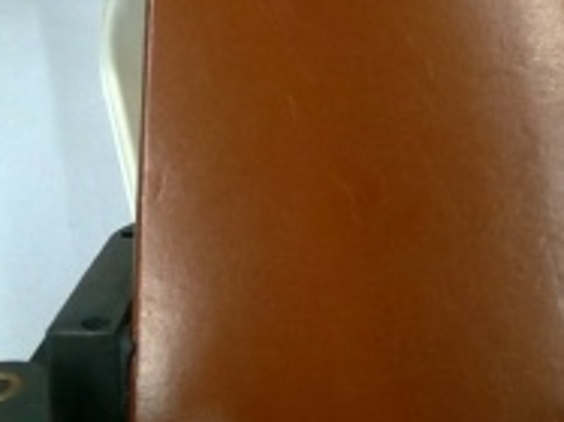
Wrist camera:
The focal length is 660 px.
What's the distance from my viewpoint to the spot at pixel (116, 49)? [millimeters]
188

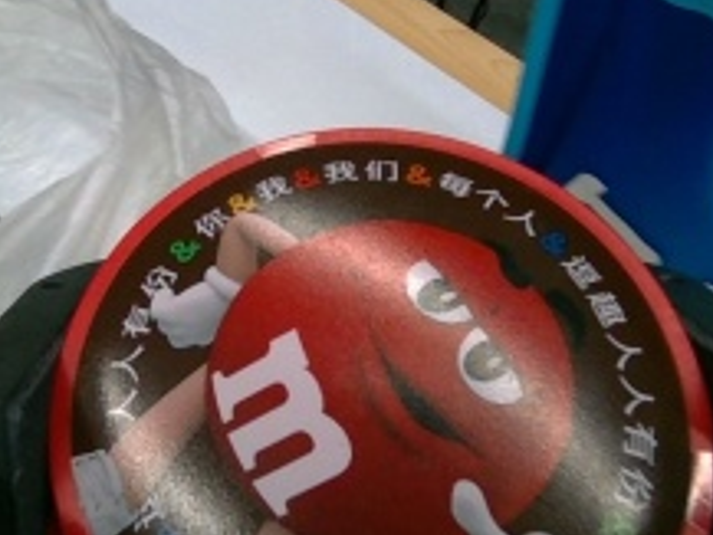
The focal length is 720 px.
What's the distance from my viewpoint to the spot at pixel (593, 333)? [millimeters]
77

